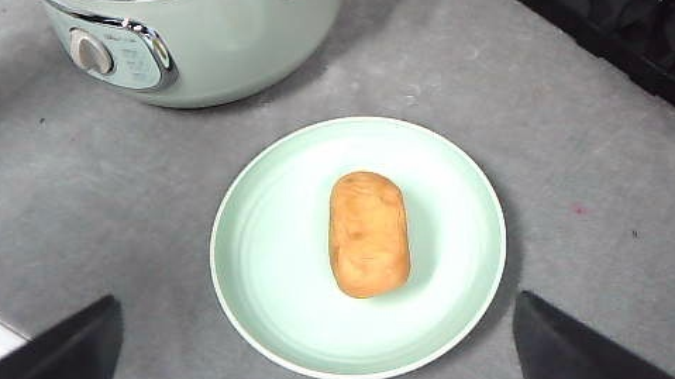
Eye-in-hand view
> Is a small cleared corner of the counter enough for the green plate at pixel (282,297) if it's enough for the matte oval potato?
No.
> Which one is the better candidate to cover up the other by being placed over it, the matte oval potato or the green plate at pixel (282,297)?
The green plate.
